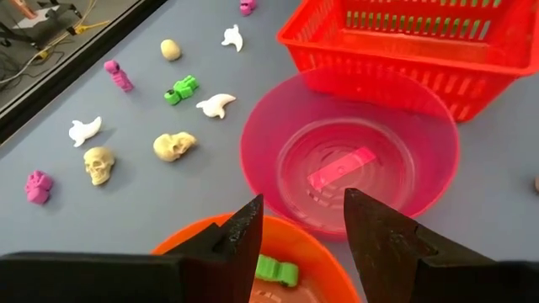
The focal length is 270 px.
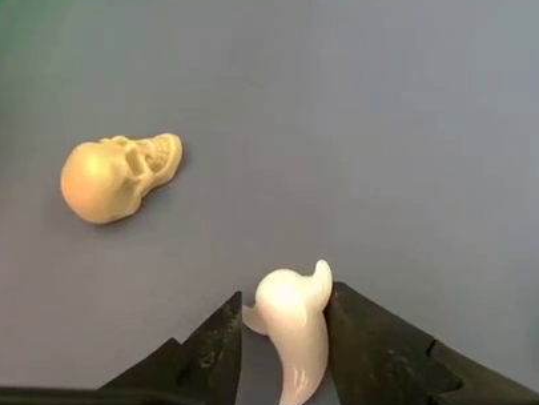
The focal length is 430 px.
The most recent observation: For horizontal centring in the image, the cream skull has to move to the right.
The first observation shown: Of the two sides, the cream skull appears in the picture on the left.
